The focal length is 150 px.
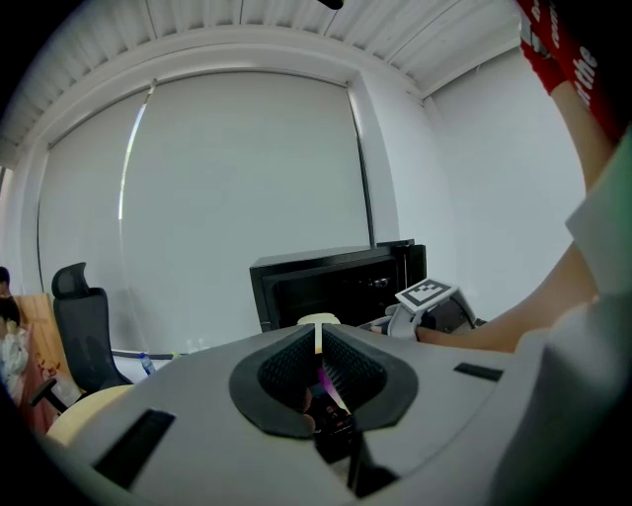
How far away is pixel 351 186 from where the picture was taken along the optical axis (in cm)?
104.5

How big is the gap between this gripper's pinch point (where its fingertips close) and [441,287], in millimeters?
159

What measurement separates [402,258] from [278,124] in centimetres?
112.8

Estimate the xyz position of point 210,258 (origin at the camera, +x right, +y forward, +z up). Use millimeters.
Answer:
(-595, 728, -39)

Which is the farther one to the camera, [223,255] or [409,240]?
[223,255]

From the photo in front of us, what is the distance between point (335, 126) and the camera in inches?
38.88

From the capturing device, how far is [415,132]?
3.345 ft

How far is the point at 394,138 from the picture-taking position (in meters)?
0.906

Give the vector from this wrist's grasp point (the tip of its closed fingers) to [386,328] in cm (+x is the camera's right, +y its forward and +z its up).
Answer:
(8.1, 6.2, -4.7)

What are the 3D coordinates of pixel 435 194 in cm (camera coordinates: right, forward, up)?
(106.4, 109.2, 51.7)

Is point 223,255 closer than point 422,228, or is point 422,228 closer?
point 223,255

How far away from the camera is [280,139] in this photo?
2.768 feet

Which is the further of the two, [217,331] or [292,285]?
[217,331]

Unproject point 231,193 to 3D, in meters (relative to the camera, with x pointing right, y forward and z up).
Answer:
(-0.495, 0.757, 0.335)

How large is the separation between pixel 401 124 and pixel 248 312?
1.856 m

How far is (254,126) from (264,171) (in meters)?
0.359

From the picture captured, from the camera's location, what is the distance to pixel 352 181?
1.047 m

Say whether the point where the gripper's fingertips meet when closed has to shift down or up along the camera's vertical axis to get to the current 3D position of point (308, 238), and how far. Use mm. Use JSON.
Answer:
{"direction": "up", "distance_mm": 134}

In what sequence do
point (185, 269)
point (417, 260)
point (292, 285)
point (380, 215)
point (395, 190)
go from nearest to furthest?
point (417, 260), point (292, 285), point (185, 269), point (395, 190), point (380, 215)

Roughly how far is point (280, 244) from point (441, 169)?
1.735m

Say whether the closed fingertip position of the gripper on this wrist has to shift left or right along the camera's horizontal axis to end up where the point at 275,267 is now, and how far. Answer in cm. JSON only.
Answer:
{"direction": "left", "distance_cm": 8.7}

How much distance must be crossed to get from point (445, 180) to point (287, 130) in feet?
5.192

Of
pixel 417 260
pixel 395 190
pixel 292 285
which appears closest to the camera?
pixel 417 260

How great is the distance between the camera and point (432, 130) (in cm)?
116.2

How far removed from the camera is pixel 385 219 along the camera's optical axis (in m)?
1.004

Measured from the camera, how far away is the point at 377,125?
2.848 ft

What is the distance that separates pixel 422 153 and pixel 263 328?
1656 mm
